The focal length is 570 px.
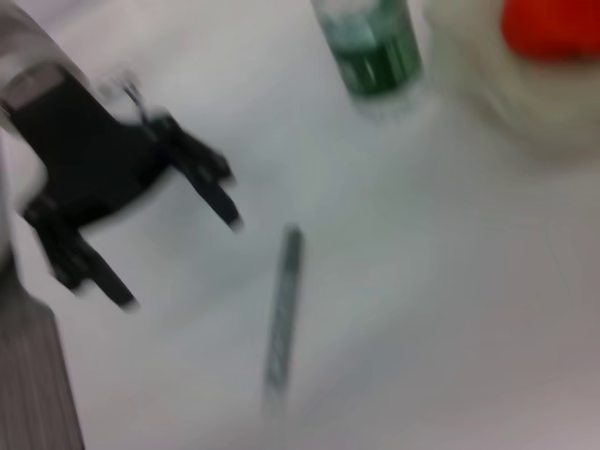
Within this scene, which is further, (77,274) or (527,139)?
(527,139)

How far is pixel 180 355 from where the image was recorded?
15.21 inches

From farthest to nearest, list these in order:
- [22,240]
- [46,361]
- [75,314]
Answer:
[46,361] > [22,240] > [75,314]

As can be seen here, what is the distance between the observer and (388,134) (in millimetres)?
428

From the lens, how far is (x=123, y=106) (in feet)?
1.88

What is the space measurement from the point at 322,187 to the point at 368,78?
85mm

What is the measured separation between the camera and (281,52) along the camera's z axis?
532mm

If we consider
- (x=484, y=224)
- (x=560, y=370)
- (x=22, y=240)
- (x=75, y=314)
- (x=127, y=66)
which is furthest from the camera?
(x=127, y=66)

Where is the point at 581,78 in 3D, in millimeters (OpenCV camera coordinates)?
(188, -101, 392)

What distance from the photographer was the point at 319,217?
0.41 meters

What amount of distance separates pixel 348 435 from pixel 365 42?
9.62 inches

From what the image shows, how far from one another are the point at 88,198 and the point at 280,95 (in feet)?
0.78

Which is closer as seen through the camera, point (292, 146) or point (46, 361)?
point (292, 146)

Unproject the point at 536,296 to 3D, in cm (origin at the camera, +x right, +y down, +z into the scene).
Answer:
(13.1, 4.0, 32.5)

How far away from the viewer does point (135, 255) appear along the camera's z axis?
17.80 inches

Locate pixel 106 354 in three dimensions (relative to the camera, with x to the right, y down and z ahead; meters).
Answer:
(-0.143, 0.092, 0.408)

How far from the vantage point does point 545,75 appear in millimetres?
404

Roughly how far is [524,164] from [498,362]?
135 mm

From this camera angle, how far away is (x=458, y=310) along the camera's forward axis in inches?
13.23

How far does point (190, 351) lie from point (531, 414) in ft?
0.70

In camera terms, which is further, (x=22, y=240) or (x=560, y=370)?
(x=22, y=240)

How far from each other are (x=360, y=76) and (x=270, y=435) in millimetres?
245

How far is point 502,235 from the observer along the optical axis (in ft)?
1.15
